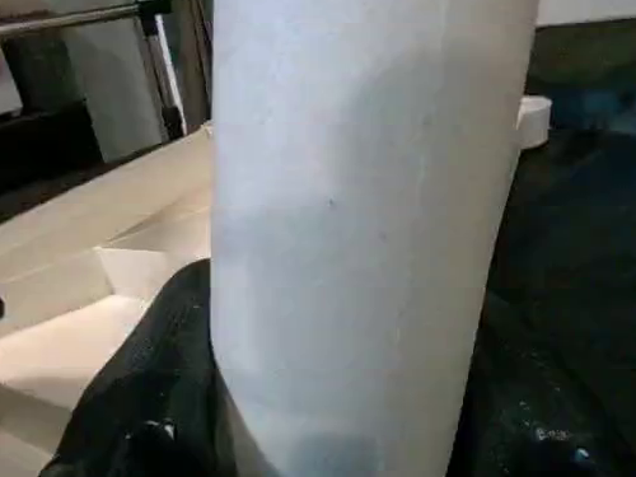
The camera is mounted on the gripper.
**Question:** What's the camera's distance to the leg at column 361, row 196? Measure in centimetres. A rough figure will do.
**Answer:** 6 centimetres

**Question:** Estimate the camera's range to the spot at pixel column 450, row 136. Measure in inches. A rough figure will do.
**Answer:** 2 inches

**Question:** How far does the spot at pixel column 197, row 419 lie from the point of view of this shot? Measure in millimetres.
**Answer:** 66 millimetres

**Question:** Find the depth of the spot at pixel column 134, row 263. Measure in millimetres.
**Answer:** 334 millimetres

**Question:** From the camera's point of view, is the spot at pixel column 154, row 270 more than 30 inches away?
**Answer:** no

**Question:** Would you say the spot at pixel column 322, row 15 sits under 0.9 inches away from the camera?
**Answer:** no

